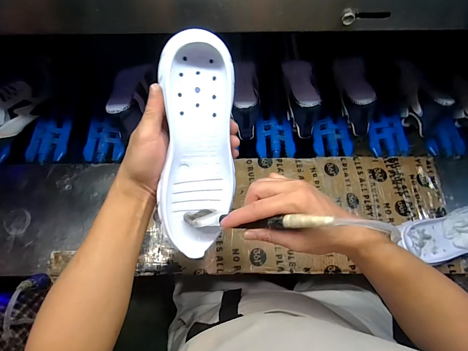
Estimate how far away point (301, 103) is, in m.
0.64
